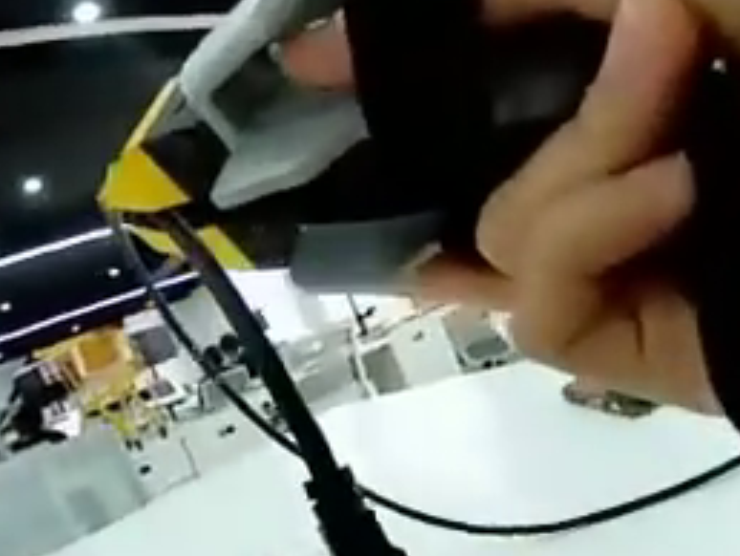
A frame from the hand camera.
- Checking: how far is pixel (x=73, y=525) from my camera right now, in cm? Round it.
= 124
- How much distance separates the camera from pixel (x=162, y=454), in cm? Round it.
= 221
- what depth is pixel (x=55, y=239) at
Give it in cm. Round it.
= 514
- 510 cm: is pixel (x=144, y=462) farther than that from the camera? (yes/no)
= No
